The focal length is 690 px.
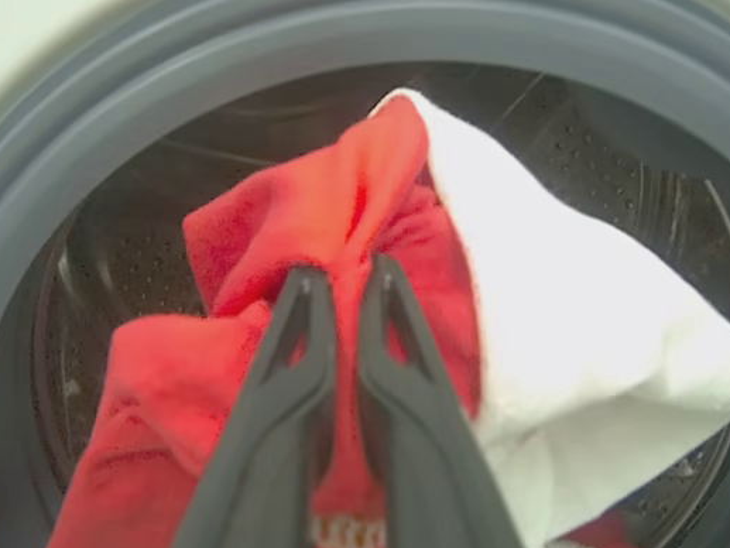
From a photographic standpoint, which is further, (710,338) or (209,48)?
(209,48)

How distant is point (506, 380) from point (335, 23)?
0.358 feet

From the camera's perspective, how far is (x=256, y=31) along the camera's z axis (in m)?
0.171

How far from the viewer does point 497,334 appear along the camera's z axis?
0.100 metres

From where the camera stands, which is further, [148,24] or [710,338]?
[148,24]

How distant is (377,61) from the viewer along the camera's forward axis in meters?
0.178

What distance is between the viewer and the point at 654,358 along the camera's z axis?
0.368ft

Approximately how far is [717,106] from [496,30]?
2.49 inches

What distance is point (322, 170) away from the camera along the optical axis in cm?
11.0

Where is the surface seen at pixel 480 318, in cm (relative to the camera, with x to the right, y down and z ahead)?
(1.7, 0.6, 10.1)

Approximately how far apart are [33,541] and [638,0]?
27.5cm

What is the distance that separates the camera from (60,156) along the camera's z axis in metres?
0.180

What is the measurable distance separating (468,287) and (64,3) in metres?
0.133

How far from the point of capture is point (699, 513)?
1.015 ft

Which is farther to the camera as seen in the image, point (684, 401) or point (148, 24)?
point (148, 24)

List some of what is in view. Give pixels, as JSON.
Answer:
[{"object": "clothes", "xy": [147, 407]}]

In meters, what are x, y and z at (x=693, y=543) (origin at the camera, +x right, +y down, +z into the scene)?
(0.142, 0.117, 0.311)

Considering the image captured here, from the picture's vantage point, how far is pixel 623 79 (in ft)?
0.586
